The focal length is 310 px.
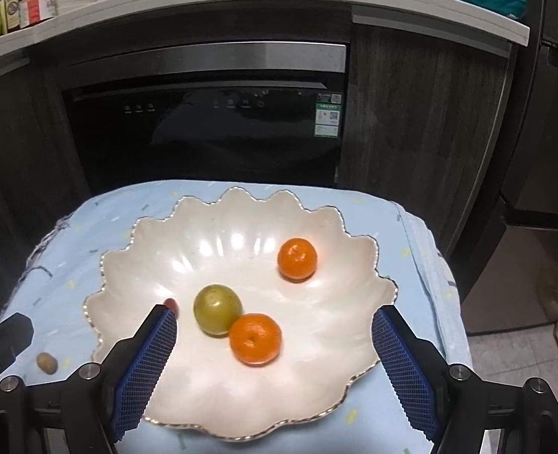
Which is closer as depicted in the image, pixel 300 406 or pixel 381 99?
pixel 300 406

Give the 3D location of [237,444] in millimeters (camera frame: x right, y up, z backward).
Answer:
(-33, -179, -210)

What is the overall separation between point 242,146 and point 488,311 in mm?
738

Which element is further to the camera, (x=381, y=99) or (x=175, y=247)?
(x=381, y=99)

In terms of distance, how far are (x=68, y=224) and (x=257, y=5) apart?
1.497 feet

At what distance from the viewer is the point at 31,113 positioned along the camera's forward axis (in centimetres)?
46.2

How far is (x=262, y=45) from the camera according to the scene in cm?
44.2

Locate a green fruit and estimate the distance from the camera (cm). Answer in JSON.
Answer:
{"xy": [217, 309], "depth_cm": 26.9}

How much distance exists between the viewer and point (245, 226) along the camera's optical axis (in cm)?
37.4

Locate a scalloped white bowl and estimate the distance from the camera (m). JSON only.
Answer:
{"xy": [319, 379], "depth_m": 0.237}

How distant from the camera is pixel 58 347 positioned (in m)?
0.259

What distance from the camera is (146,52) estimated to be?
453 millimetres

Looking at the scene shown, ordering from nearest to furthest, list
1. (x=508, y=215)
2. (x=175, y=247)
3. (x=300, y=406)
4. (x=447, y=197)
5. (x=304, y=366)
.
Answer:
(x=300, y=406) < (x=304, y=366) < (x=175, y=247) < (x=508, y=215) < (x=447, y=197)

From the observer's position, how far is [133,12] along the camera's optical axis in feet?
1.249

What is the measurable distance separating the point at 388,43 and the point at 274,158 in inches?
11.78

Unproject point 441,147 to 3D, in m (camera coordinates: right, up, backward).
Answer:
(0.315, 0.153, -0.529)

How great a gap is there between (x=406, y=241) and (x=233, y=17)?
43.1 centimetres

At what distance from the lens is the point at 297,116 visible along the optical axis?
525 mm

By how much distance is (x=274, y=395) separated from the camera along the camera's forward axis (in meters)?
0.236
